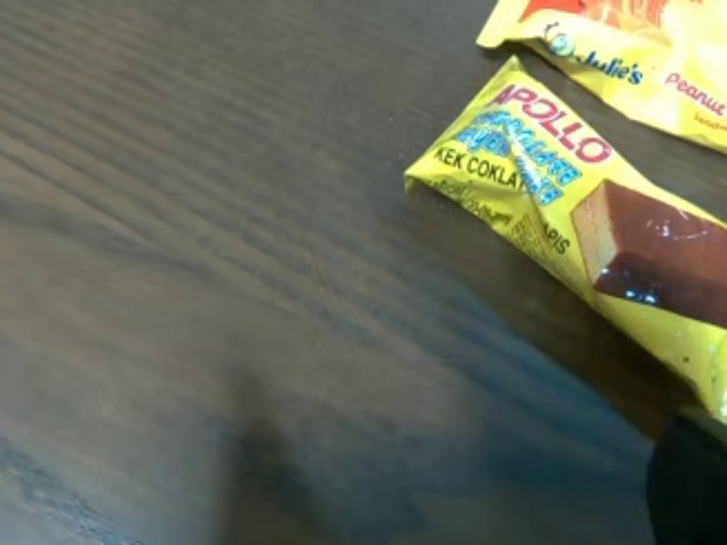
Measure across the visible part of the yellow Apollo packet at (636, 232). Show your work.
True span ≈ 3.4 cm
Opposite edges: (585, 300), (666, 194)
Span in pixels = √((666 − 585)² + (300 − 194)²) = 133 px
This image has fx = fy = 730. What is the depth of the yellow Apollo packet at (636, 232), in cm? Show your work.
Depth = focal length × true span ÷ span in pixels = 730 × 3.4 ÷ 133 = 18.7 cm
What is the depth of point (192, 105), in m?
0.236
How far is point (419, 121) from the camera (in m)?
0.234
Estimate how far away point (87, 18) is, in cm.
25.5
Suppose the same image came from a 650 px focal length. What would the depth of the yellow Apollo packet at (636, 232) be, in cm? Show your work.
Depth = focal length × true span ÷ span in pixels = 650 × 3.4 ÷ 133 = 16.6 cm
